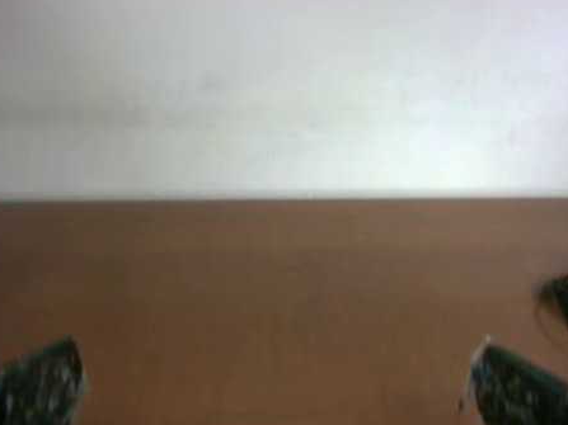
Q: Does the gap between the lens and the spot at (432, 71) exceed 20 centimeters? Return a boolean.
A: True
Q: Please identify which of the spot at (107, 19) and the spot at (48, 165) is nearest the camera.
A: The spot at (107, 19)
Q: Please report the distance between the lens and the spot at (216, 231). Give it in centimetres.
A: ~53.7 centimeters
Q: How far is the spot at (498, 131) located from the spot at (524, 392), in centimetres?
A: ~61.4 centimeters
Q: Is the camera more than 40 centimeters away from the spot at (540, 102)? Return a boolean.
A: True
Q: Tell me how far into the scene the spot at (498, 131) sits, measured from the camera. Give it in centimetres.
A: ~60.6 centimeters
Q: Quick one: depth of the spot at (524, 392), in centimetres?
A: ~7.8 centimeters
